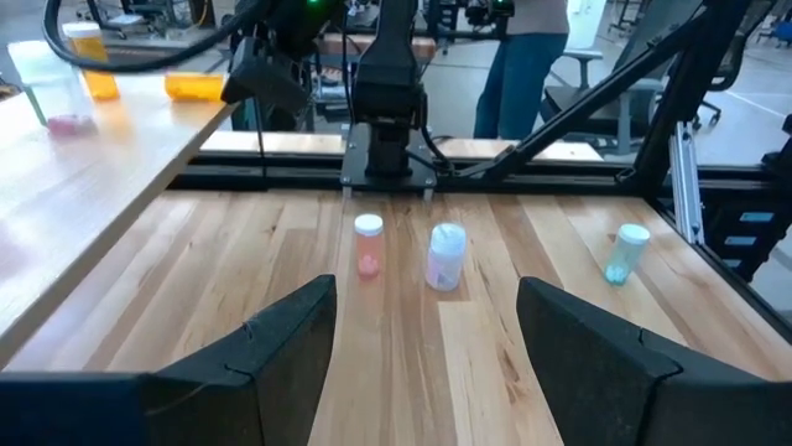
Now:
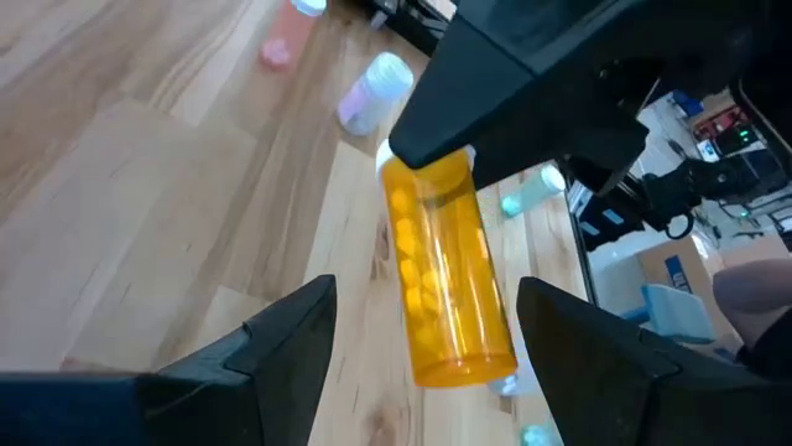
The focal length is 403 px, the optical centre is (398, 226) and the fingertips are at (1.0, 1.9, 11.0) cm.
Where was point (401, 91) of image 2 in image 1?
[462, 243]
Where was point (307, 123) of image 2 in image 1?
[409, 301]
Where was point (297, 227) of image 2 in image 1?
[434, 386]
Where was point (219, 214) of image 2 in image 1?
[375, 402]
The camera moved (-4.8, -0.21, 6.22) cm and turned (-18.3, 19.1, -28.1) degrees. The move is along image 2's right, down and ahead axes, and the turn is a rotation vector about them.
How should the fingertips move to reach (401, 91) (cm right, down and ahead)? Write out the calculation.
In image 1: (462, 243)
Lens distortion: small
With the camera's turn undone = (462, 243) rotated by (18.3, -19.1, 28.1) degrees = (347, 111)
Shift in x = 347 − 401 = -54 px
Pixels from centre = 347 − 398 = -51 px
Depth = (focal length × move right − pixels from centre × move ahead) / shift = (403 × (-4.8) − (-51) × 6.22) / (-54) = (-1934.4 − (-317.22)) / (-54) = -1617.18 / (-54) = 29.9 cm
Right of the camera = (x − centre x) × depth / focal length = (401 − 398) × 29.9 / 403 = 0.2 cm
Down from the camera = (y − centre y) × depth / focal length = (91 − 226) × 29.9 / 403 = -10.0 cm
Offset = (right, down, depth) − fingertips = (0.2, -10.0, 29.9) − (1.0, 1.9, 11.0) = (-0.8, -11.9, 18.9) cm
If I closed now, would that point be between the fingertips? no
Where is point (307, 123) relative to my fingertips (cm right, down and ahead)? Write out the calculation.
In image 1: (409, 301)
Lens distortion: small
With the camera's turn undone = (409, 301) rotated by (18.3, -19.1, 28.1) degrees = (269, 138)
Shift in x = 269 − 307 = -38 px
Pixels from centre = 269 − 398 = -129 px
Depth = (focal length × move right − pixels from centre × move ahead) / shift = (403 × (-4.8) − (-129) × 6.22) / (-38) = (-1934.4 − (-802.38)) / (-38) = -1132.02 / (-38) = 29.8 cm
Right of the camera = (x − centre x) × depth / focal length = (307 − 398) × 29.8 / 403 = -6.7 cm
Down from the camera = (y − centre y) × depth / focal length = (123 − 226) × 29.8 / 403 = -7.6 cm
Offset = (right, down, depth) − fingertips = (-6.7, -7.6, 29.8) − (1.0, 1.9, 11.0) = (-7.7, -9.5, 18.8) cm
If I closed now, would that point be between the fingertips? no
